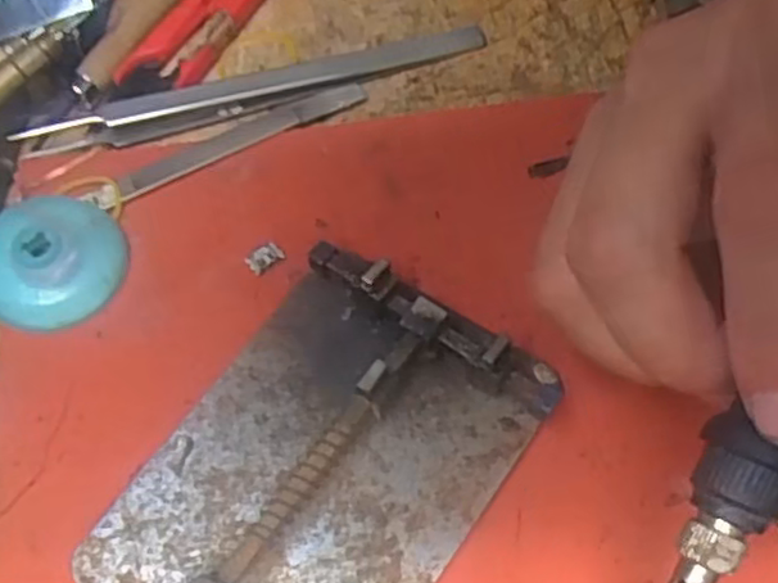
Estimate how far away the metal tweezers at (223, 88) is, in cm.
26.1
